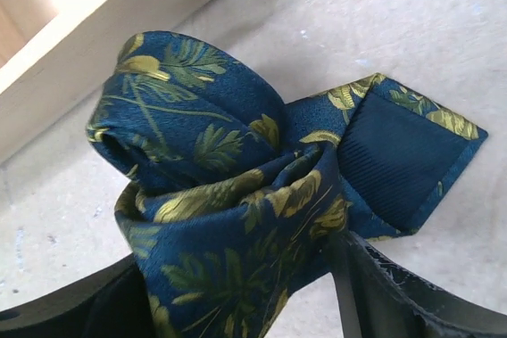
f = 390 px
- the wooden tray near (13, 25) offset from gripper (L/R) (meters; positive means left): +0.123
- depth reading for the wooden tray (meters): 0.188
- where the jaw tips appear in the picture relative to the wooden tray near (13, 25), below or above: below
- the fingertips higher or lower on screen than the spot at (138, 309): higher
